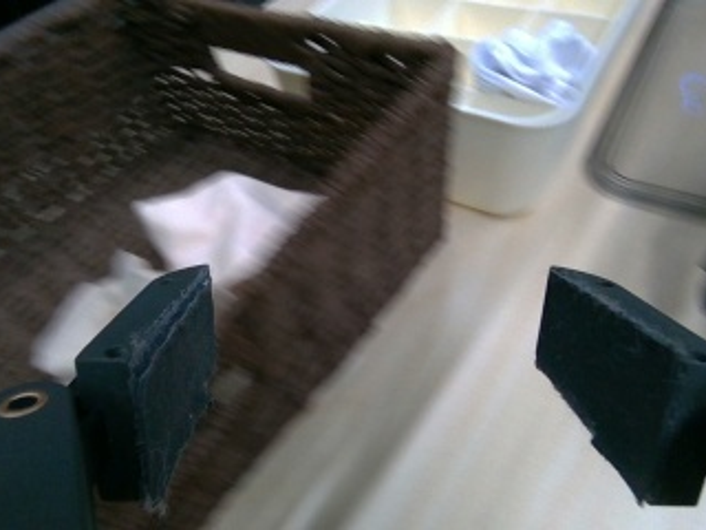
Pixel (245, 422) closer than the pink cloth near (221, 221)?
yes
